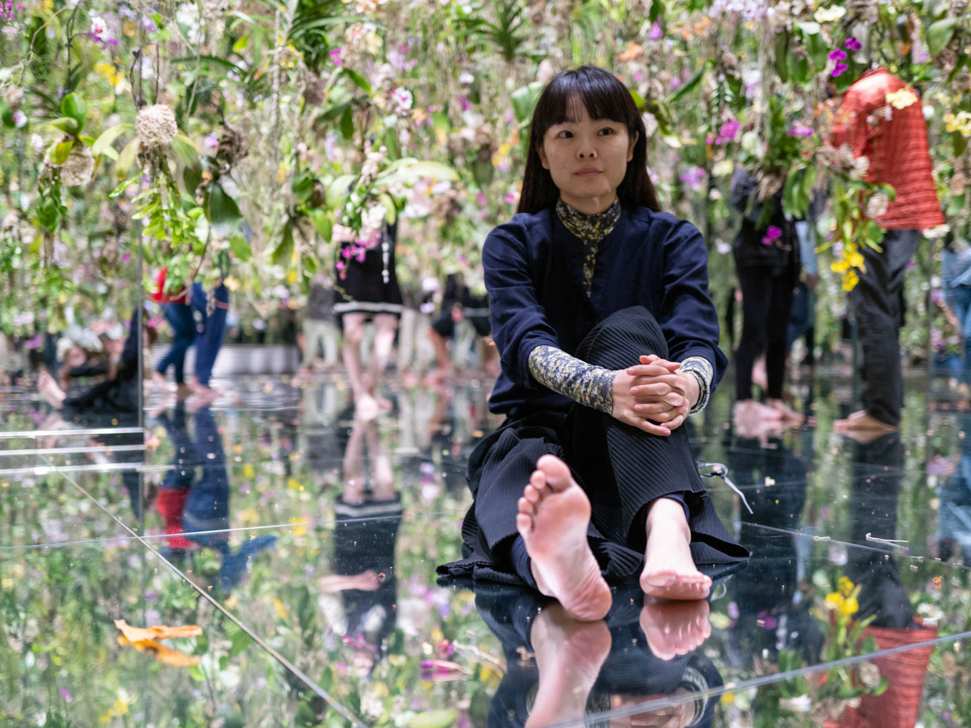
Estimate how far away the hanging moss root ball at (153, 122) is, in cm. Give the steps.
Endpoints: (155, 104), (155, 146)
Actual span ≈ 8.6 cm
Span in the image = 146 - 104 = 42 px
Focal length ≈ 1010 px
Distance from the camera = focal length × actual span / span in the image = 1010 × 8.6 / 42 = 206.8 cm
